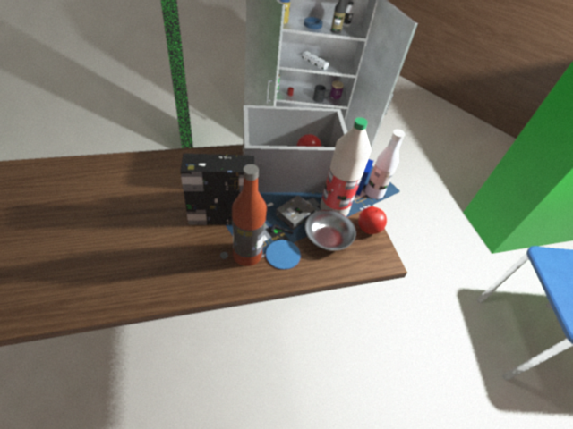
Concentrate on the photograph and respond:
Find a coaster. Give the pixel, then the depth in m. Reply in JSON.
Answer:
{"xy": [283, 255], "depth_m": 0.963}

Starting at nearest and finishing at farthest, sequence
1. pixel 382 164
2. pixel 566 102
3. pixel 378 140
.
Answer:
pixel 382 164 → pixel 566 102 → pixel 378 140

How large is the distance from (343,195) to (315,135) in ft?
0.971

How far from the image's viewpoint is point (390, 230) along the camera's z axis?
2.154 metres

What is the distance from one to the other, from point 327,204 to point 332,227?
0.224ft

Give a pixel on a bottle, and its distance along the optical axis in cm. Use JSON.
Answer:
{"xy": [346, 169], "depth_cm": 92.3}

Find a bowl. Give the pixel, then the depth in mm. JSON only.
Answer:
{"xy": [330, 230], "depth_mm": 1035}

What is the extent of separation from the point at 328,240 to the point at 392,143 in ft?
1.051

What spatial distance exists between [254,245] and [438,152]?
2243 mm

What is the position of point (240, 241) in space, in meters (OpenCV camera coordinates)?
(-0.109, 0.064, 0.860)

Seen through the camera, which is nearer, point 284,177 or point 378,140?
point 284,177

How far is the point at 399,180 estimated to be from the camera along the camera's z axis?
2.450 meters

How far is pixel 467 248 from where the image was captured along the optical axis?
6.964 feet

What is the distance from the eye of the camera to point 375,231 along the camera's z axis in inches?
39.71

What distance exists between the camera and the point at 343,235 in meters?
1.024

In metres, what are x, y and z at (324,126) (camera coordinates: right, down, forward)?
(0.122, -0.283, 1.172)

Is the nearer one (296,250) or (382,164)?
(296,250)

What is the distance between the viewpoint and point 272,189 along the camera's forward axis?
1101 mm

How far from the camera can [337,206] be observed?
1.028 meters

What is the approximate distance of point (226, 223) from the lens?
1009 millimetres
